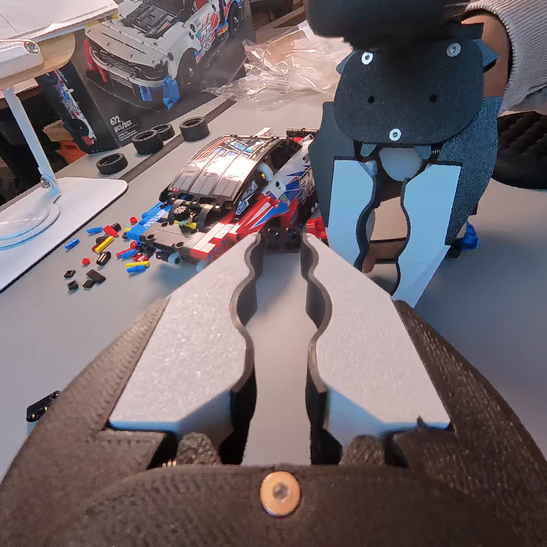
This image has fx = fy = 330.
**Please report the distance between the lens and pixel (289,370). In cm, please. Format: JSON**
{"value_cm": 20.8}

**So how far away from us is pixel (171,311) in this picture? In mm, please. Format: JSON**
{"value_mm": 92}

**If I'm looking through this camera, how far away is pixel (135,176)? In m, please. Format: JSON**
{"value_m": 0.469}

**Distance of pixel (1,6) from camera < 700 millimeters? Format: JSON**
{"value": true}

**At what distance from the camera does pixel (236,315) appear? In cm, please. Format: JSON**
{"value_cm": 9.1}

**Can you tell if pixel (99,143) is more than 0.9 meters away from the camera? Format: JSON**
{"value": false}

